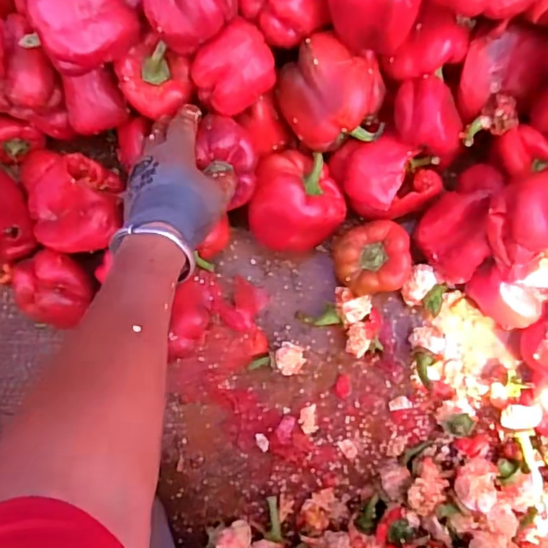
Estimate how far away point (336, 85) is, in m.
0.48
